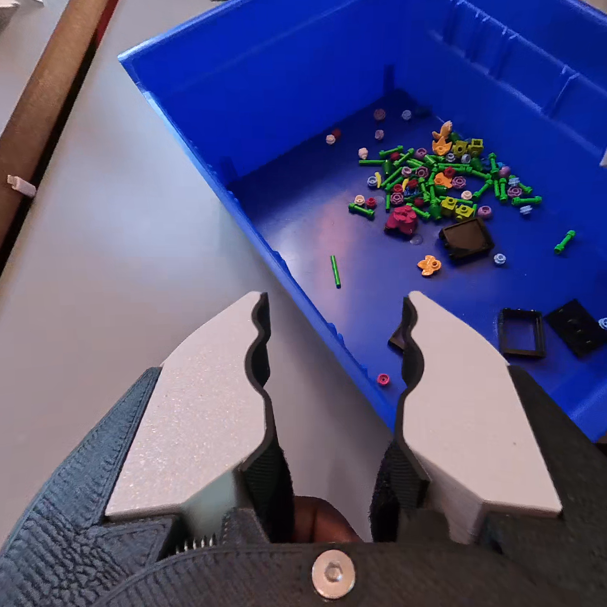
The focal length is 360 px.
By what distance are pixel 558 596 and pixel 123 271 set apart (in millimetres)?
297

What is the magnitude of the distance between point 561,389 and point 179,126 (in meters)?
0.286

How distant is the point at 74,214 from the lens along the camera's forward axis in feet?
1.029

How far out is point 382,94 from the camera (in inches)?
12.52

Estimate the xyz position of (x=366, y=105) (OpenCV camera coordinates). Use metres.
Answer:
(0.057, -0.167, 0.317)

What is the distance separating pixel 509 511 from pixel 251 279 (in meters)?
0.226

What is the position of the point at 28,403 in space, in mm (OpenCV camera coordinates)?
(-174, 66, 250)

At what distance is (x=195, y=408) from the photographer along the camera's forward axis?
3.21 inches

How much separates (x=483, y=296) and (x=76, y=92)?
0.419 meters

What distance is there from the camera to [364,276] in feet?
0.819

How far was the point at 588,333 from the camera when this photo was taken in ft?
0.677

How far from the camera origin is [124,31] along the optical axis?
16.14 inches

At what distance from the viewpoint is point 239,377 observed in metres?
0.089

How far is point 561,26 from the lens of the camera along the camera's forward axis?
0.195m

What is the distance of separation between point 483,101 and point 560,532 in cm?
28.6

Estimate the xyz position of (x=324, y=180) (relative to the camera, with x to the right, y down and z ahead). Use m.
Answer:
(0.019, -0.094, 0.290)

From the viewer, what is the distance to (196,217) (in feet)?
0.967
